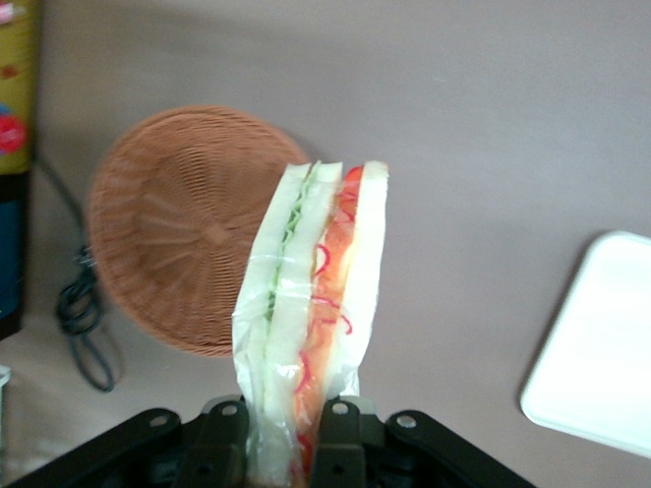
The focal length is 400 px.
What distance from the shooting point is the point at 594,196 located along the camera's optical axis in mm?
448

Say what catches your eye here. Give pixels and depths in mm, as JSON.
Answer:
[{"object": "sandwich", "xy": [315, 305], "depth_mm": 131}, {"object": "tray", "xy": [600, 346], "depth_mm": 487}]

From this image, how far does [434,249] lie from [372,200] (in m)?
0.345

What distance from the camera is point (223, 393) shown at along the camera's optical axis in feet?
1.847

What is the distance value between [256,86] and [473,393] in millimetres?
475

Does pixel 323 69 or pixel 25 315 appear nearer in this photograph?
pixel 323 69

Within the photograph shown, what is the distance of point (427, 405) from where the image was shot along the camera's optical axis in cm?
53.4

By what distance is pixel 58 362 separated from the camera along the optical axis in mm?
576

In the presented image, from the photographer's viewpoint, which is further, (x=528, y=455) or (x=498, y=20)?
(x=528, y=455)

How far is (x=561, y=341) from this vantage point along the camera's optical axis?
0.490 metres

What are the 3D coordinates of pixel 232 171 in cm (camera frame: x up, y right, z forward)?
(9.2, -11.3, 46.6)

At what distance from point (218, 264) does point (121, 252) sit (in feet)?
0.389

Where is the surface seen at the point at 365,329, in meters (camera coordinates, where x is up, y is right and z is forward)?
(-0.027, 0.013, 0.134)

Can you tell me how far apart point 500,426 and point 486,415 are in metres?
0.026

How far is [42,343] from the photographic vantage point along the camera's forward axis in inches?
22.49

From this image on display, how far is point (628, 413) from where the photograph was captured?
1.659ft

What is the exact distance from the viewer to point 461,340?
0.506 m

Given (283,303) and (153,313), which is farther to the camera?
(153,313)
